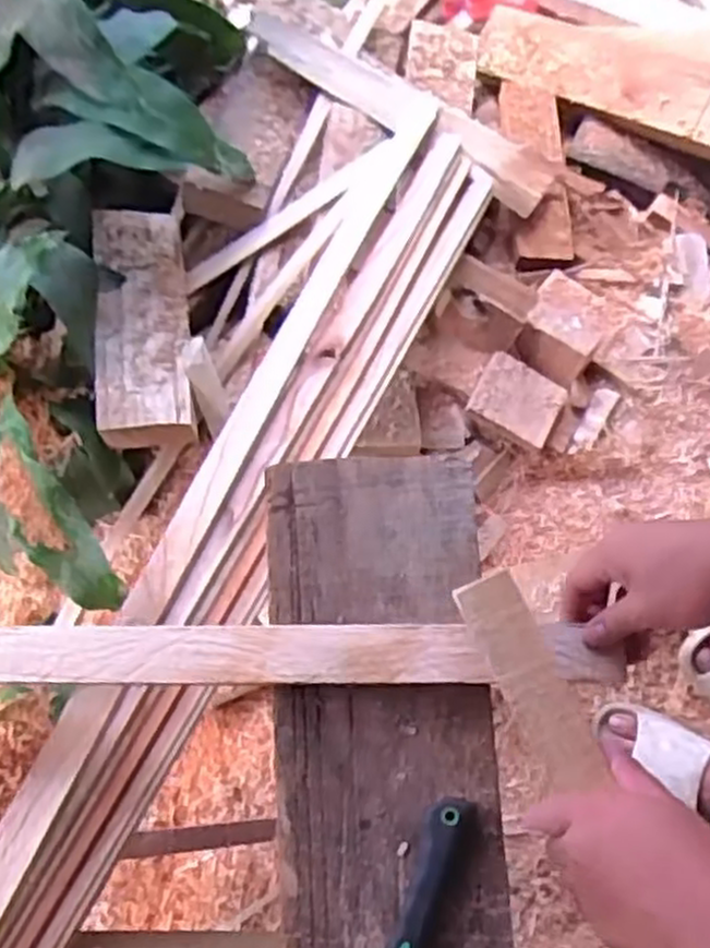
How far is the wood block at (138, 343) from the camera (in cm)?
114.5
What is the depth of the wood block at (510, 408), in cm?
122.2
